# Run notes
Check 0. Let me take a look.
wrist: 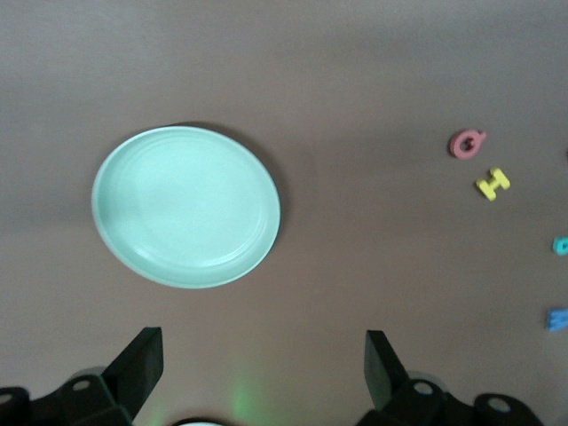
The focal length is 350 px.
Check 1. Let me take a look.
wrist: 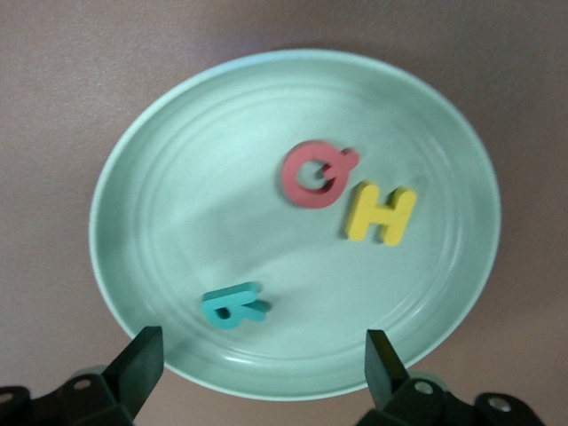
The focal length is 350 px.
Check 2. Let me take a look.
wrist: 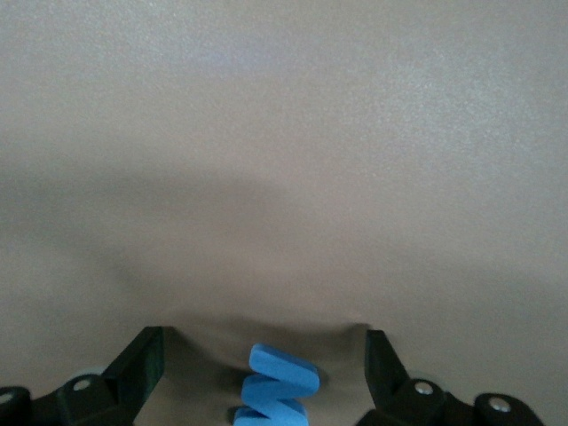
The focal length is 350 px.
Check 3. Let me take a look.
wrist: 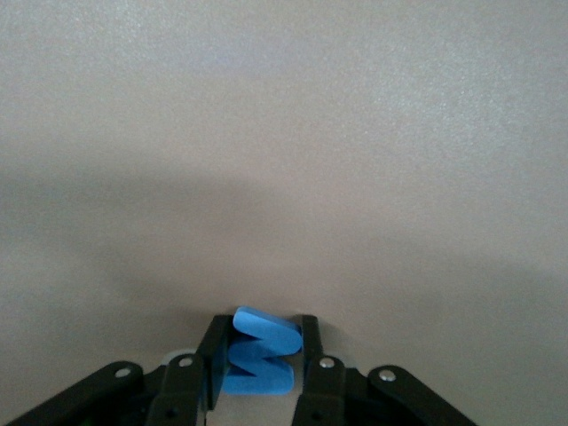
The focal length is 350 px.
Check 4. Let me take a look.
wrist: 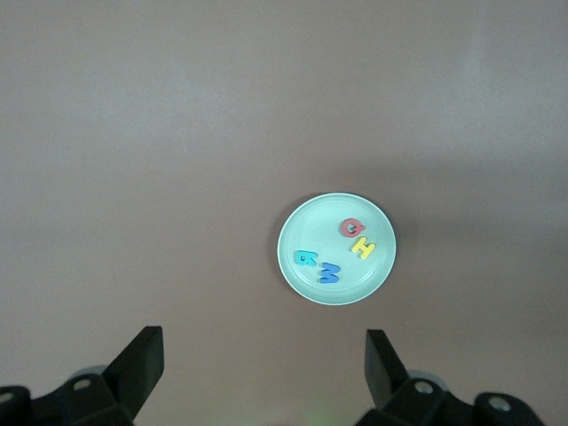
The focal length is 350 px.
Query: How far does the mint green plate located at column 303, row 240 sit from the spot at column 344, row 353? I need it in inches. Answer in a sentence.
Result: Going straight from the spot at column 344, row 353 to the mint green plate located at column 303, row 240 covers 9.5in.
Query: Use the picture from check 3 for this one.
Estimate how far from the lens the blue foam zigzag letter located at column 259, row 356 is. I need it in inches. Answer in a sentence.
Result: The depth of the blue foam zigzag letter located at column 259, row 356 is 5.5in.
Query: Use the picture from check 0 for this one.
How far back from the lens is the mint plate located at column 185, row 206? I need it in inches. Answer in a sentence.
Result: The camera's distance to the mint plate located at column 185, row 206 comes out to 15.6in.
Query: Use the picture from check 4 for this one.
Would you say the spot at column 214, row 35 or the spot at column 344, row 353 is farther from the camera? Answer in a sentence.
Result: Of the spot at column 214, row 35 and the spot at column 344, row 353, the one farther from the camera is the spot at column 344, row 353.
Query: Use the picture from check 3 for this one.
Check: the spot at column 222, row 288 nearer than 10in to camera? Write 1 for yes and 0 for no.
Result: 1
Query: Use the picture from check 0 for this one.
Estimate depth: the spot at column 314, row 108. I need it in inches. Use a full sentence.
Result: The camera's distance to the spot at column 314, row 108 comes out to 14.2in.
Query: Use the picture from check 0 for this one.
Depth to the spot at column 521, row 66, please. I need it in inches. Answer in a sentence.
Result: Seen from the camera, the spot at column 521, row 66 lies at a depth of 14.2in.
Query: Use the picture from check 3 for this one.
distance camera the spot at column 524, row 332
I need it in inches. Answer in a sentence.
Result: In camera coordinates, the spot at column 524, row 332 has a depth of 5.9in.
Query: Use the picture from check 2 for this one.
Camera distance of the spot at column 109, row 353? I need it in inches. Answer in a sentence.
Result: Measured from the camera, the spot at column 109, row 353 is 5.7in away.
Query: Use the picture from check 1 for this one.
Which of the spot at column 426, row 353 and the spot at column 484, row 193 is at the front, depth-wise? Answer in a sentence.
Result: Comparing the spot at column 426, row 353 and the spot at column 484, row 193, the smaller distance from the camera belongs to the spot at column 484, row 193.
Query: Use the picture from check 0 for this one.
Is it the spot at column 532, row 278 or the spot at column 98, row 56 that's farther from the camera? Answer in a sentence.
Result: Of the two, the spot at column 532, row 278 and the spot at column 98, row 56, the farther is the spot at column 532, row 278.
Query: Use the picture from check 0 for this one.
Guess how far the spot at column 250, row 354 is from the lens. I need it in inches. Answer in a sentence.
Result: The photo places the spot at column 250, row 354 at a depth of 20.7in.
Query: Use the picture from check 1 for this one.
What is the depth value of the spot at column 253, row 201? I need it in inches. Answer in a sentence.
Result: Along the camera's viewing axis, the spot at column 253, row 201 is 7.1in out.
